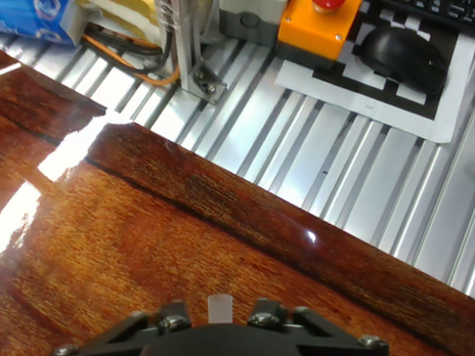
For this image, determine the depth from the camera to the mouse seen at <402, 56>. 0.530m.
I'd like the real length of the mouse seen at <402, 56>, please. 0.102m.
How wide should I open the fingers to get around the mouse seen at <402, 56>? 0.057m.
